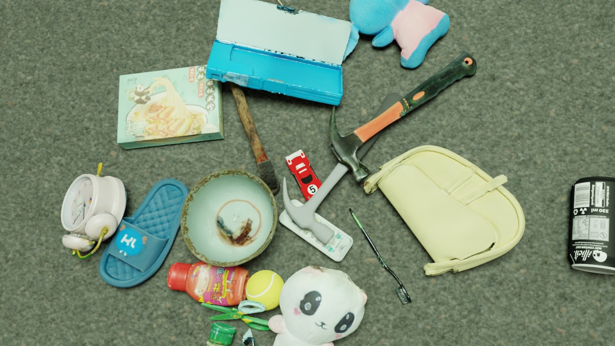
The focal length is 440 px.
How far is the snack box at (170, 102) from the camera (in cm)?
84.2
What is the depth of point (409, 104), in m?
0.778
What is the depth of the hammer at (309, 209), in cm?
78.5
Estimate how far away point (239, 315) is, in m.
0.715
